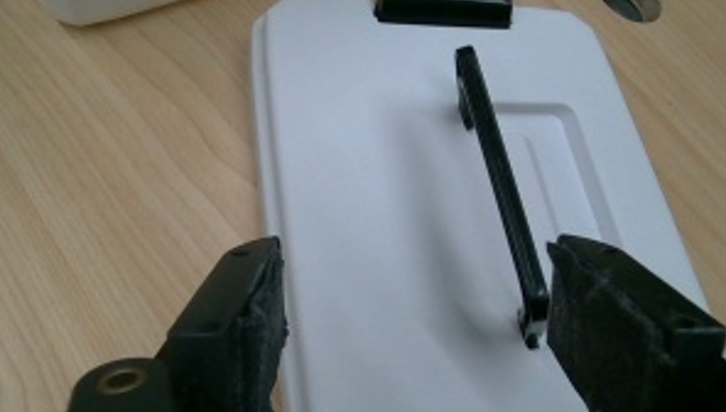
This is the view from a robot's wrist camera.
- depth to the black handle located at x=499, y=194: 179 mm
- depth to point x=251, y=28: 266 mm
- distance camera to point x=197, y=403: 70 mm
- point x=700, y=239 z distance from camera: 274 mm
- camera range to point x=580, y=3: 337 mm
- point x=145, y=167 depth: 220 mm
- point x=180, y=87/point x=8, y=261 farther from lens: point x=180, y=87
